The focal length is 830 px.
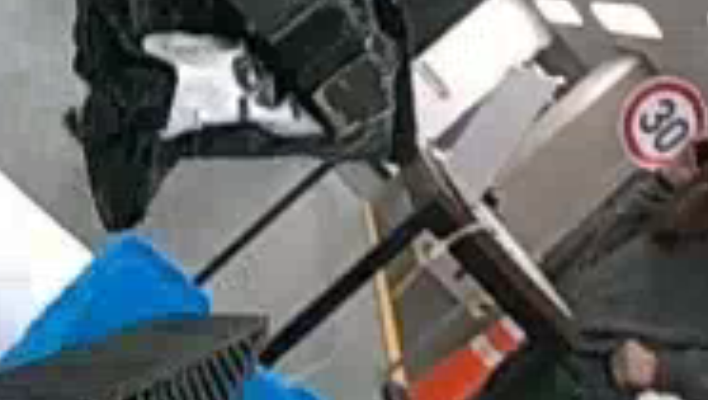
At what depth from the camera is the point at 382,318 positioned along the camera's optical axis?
4917mm

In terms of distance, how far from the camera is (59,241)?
0.672 m

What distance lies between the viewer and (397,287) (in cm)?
498.1

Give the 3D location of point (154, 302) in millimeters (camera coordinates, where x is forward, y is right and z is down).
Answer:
(565, -120, 63)

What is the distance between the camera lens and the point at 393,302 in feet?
16.206

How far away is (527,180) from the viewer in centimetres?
565.6

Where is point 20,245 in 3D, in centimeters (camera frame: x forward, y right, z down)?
(62.9, -21.9, 2.9)

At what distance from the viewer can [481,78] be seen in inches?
292.46

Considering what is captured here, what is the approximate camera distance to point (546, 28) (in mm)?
7398

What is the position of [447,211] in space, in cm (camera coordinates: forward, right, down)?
(124.3, 14.2, 1.7)

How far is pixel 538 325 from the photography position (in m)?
1.286

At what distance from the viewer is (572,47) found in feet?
24.249
